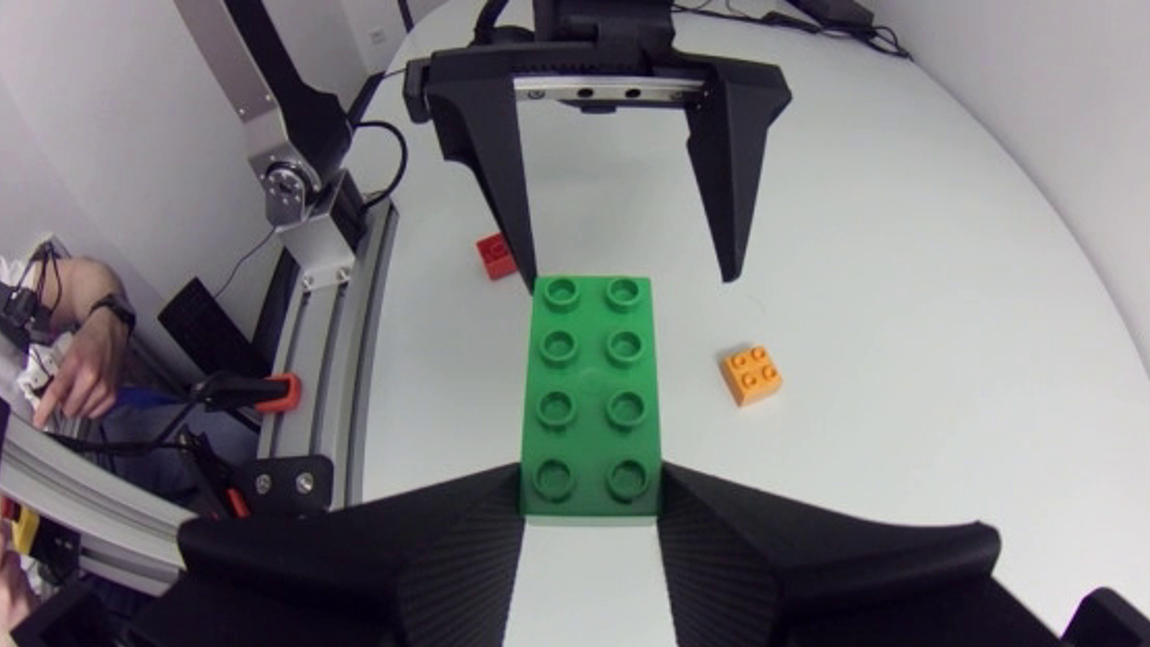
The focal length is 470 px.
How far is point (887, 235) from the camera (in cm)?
39.1
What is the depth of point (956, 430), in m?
0.286
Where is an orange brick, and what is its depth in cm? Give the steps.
Pixel: (751, 372)
Opposite edges: (727, 384), (773, 364)
Size in the image = √((773 − 727)² + (384 − 364)²) = 50 px
Real size ≈ 3.4 cm
Depth = focal length × real size / size in the image = 470 × 3.4 / 50 = 32.0 cm
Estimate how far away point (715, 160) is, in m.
0.170
